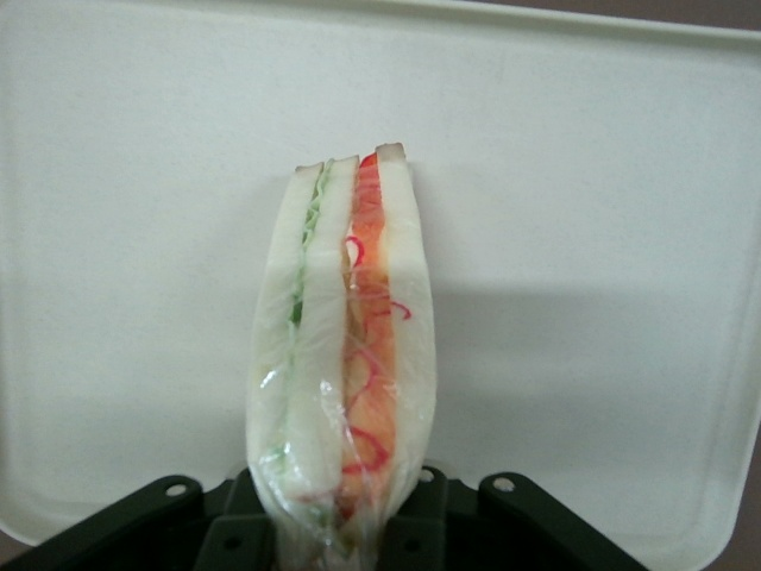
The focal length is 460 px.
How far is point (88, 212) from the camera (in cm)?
21.0
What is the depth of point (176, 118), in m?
0.204
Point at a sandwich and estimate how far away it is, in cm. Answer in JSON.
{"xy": [341, 357], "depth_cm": 11.2}
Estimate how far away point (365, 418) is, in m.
0.105
